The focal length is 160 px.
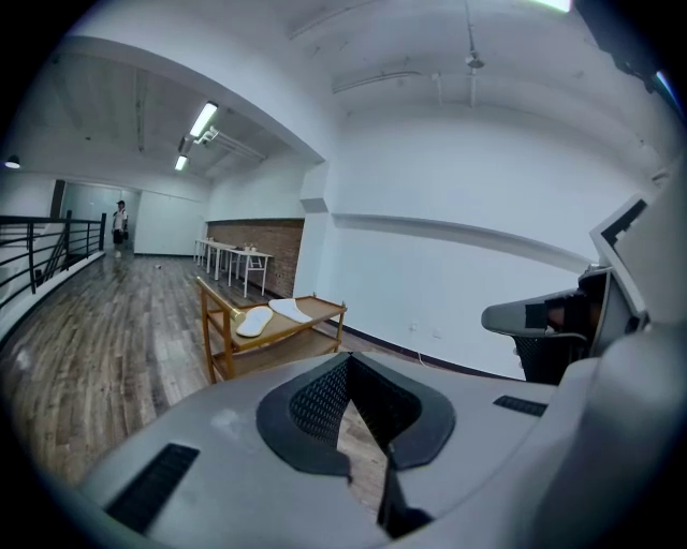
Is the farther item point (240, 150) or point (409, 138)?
point (240, 150)

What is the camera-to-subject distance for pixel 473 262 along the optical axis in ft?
4.526

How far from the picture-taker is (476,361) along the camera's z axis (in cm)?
132.0

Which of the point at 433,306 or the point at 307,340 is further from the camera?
the point at 433,306

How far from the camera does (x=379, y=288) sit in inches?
72.54

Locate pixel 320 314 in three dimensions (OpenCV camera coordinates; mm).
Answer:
(-131, 200, 782)

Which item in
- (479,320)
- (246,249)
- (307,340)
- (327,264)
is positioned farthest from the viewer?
(246,249)

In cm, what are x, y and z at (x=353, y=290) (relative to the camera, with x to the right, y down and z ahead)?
(8.1, 19.7, 199.8)

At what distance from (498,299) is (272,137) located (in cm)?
429.2

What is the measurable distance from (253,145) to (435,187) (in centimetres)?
368.8

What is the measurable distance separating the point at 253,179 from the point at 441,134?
354.2 centimetres

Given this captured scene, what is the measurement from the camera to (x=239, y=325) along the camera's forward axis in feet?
1.645

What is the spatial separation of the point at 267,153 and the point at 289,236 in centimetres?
207.6

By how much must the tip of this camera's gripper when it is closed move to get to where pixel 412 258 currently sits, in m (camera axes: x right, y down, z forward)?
(0.692, -0.216, 1.559)

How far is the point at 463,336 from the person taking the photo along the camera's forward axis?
1408mm

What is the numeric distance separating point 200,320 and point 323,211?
1.972 meters

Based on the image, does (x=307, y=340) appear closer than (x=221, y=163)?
Yes

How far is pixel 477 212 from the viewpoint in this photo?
1229mm

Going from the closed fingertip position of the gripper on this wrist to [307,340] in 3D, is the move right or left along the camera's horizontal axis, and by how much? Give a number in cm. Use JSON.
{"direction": "left", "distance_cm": 24.3}

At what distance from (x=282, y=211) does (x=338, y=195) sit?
1.111 metres

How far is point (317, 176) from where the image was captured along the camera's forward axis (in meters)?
1.860

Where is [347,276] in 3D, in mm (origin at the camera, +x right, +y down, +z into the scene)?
(2, 25, 2039)

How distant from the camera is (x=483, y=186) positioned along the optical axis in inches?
46.29

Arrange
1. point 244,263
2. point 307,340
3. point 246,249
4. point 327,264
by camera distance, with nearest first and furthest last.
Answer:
point 307,340
point 327,264
point 246,249
point 244,263

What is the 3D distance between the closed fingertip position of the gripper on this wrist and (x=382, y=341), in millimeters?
1892

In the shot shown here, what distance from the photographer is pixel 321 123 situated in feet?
5.022

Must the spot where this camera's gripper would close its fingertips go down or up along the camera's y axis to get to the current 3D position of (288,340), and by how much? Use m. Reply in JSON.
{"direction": "down", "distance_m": 0.331}
